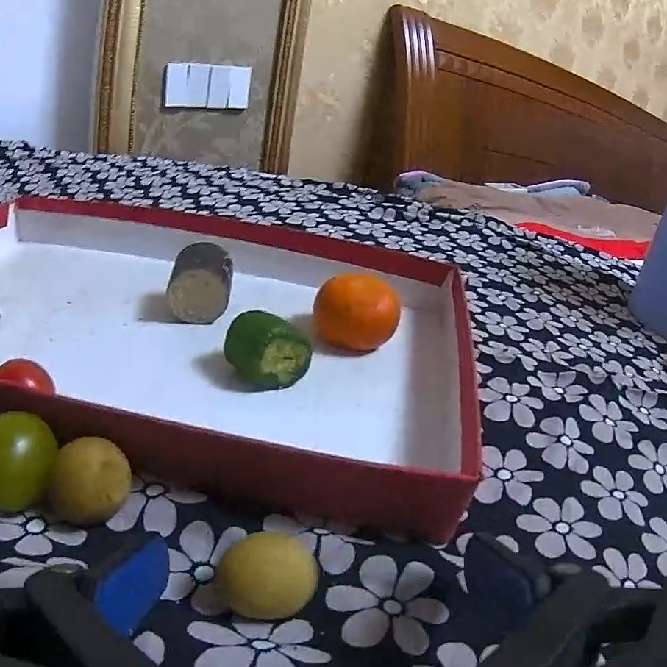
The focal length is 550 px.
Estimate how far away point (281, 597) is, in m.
0.14
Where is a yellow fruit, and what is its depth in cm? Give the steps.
Pixel: (268, 574)
Edge pixels: (216, 573), (319, 577)
Size in pixels = √((319 - 216)² + (577 - 573)²) = 103 px
Real size ≈ 2.9 cm
Distance = focal length × real size / size in pixels = 550 × 2.9 / 103 = 15.5 cm
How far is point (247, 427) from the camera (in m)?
0.22
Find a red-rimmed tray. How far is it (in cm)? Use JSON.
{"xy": [260, 455], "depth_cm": 17.1}
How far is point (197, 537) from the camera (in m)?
0.18
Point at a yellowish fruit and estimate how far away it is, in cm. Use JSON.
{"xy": [91, 479], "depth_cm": 16.3}
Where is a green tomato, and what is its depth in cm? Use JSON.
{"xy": [12, 459], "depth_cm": 15.9}
